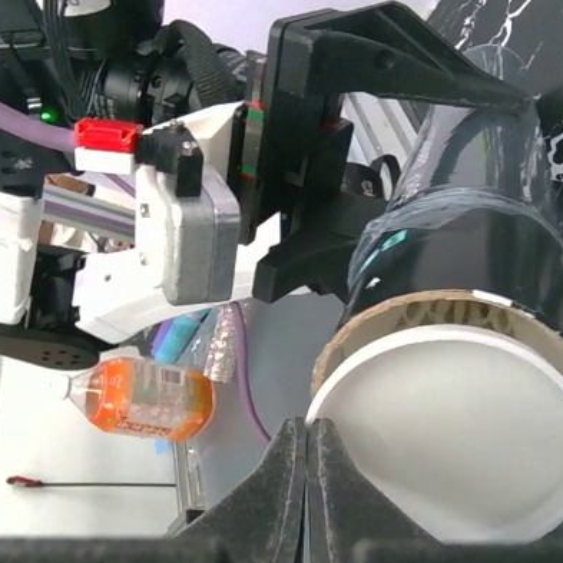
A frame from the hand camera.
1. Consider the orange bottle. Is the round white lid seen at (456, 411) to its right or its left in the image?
right
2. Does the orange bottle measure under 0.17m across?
yes
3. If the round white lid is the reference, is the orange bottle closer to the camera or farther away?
farther
